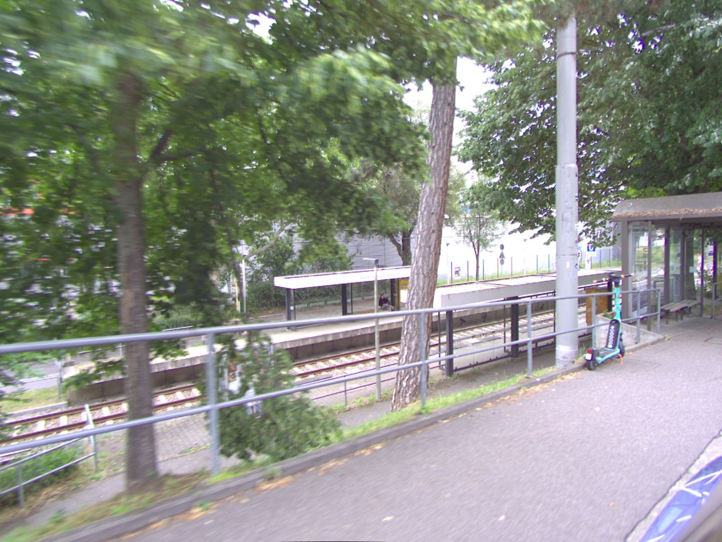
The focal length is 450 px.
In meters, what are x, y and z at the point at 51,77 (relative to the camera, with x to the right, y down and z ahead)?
(-1.23, -0.73, 1.70)

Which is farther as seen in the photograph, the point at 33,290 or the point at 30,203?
the point at 30,203

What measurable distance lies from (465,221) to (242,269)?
136 feet

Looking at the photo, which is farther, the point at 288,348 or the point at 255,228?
the point at 288,348

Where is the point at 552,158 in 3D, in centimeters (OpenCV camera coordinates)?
(606, -344, 1457)

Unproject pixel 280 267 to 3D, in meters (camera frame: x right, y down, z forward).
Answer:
(-6.92, -0.29, 38.21)

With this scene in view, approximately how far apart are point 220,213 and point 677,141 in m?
13.2

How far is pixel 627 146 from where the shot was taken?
1038 centimetres

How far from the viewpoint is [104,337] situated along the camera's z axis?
17.2 feet

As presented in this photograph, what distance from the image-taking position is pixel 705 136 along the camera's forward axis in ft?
30.8

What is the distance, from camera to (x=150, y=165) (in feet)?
10.8

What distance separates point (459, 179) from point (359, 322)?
50.5 feet

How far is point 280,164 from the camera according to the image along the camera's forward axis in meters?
3.72

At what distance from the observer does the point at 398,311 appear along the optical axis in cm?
376

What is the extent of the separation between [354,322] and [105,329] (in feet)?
66.8

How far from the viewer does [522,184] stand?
54.3ft

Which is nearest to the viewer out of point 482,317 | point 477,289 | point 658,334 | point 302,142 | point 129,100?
point 129,100

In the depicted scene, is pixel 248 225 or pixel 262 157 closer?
pixel 262 157

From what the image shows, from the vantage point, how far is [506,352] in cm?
1782

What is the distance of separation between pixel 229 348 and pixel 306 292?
657 inches

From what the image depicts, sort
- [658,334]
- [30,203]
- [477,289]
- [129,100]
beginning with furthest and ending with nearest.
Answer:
[477,289], [658,334], [30,203], [129,100]

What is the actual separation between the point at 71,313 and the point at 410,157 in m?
3.31

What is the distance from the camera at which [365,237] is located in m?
40.3
